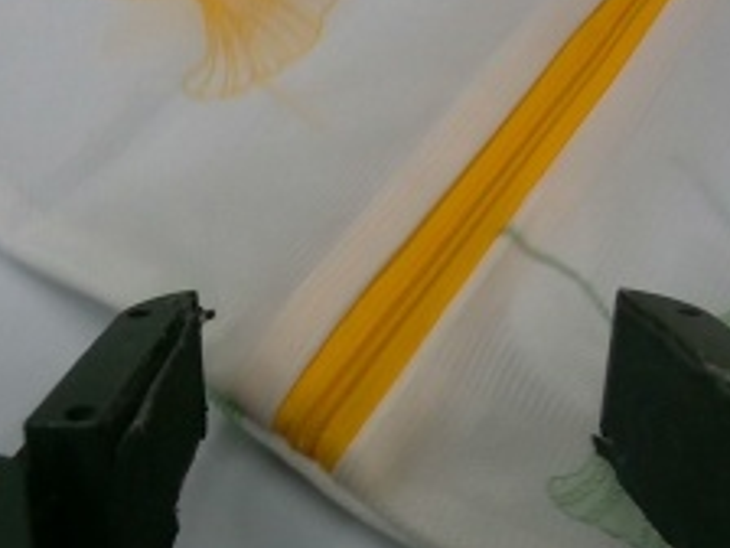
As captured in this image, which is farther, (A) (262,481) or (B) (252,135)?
(B) (252,135)

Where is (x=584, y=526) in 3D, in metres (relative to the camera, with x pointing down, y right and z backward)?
(0.040, 0.034, -0.110)

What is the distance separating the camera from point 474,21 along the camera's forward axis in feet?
0.557

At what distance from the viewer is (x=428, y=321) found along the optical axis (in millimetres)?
127

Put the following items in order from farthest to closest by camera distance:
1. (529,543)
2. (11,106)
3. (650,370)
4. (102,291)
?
1. (11,106)
2. (102,291)
3. (529,543)
4. (650,370)

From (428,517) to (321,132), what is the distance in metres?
0.082

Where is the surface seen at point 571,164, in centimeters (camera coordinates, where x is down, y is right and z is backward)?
(-2.2, 4.3, -14.7)

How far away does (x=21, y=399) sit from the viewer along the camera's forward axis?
0.121 metres

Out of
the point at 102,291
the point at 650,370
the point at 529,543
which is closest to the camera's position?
the point at 650,370

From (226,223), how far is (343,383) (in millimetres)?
43

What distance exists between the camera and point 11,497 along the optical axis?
0.201 feet

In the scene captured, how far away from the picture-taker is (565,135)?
15.1cm

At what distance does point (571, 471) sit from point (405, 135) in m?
0.078

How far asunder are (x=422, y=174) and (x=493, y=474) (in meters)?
0.062

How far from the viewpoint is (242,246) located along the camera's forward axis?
5.44 inches

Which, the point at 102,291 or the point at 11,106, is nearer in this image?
the point at 102,291

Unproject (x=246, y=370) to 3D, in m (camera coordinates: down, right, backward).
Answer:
(0.017, -0.020, -0.121)

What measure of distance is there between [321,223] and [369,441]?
0.152ft

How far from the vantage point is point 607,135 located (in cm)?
15.1

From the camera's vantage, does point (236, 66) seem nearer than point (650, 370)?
No

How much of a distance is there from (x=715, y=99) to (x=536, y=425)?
0.297 ft

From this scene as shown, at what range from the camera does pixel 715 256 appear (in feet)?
0.435

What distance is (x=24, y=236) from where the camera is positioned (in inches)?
5.42
